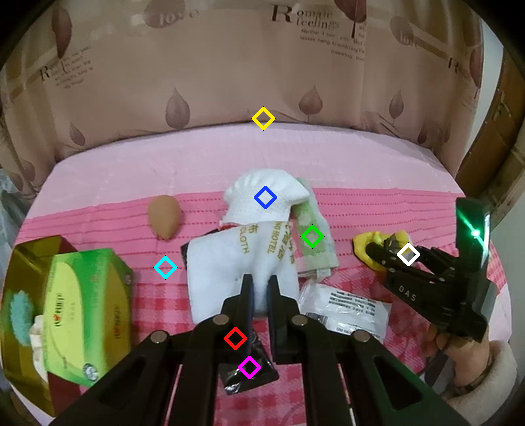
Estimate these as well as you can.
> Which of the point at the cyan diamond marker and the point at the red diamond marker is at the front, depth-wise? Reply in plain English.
The closer one is the point at the red diamond marker.
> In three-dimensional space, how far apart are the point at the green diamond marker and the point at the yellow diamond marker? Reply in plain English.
Best guess: 12.5 inches.
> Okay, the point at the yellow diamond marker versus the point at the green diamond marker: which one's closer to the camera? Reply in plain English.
The point at the green diamond marker, by the look of it.
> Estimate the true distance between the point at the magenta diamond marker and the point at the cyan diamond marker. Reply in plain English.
That's roughly 5.5 inches.
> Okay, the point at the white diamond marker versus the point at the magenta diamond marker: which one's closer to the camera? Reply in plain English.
The point at the magenta diamond marker is nearer the lens.
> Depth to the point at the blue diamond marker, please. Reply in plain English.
Around 7.7 inches.
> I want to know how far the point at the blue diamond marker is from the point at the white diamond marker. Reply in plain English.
Looks like 6.8 inches.
